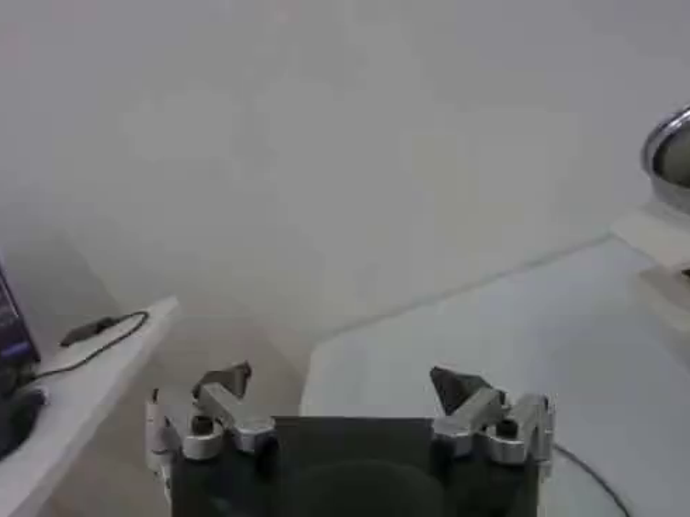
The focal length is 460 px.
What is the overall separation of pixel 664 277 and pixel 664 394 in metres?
0.138

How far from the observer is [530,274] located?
716 millimetres

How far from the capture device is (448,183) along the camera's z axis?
69.8 cm

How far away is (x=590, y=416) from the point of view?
0.466 metres

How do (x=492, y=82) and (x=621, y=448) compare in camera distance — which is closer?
(x=621, y=448)

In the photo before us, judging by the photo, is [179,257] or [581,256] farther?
[179,257]

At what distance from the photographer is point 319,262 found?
0.766 metres

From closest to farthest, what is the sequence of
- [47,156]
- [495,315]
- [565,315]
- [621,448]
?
[621,448] < [565,315] < [495,315] < [47,156]

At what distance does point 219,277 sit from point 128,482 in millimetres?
579

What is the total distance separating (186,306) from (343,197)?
353 mm

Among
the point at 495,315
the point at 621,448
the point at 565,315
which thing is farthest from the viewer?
the point at 495,315

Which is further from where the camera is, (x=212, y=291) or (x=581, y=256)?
(x=212, y=291)

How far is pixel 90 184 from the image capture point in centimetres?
74.4

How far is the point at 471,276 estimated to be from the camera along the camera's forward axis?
754 millimetres

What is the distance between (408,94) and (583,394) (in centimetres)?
43.2

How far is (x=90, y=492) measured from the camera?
1.020m

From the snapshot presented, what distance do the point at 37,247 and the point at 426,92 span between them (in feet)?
2.347

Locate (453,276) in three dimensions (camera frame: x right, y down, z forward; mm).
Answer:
(173, 28, 757)

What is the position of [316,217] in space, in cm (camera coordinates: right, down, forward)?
(-4.6, -6.6, 73.5)

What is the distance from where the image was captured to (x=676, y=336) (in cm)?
50.3

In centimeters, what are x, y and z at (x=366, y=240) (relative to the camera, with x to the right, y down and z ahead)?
(3.2, -2.8, 74.4)

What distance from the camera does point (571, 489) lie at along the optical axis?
41.0 centimetres

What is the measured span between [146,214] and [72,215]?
138 millimetres
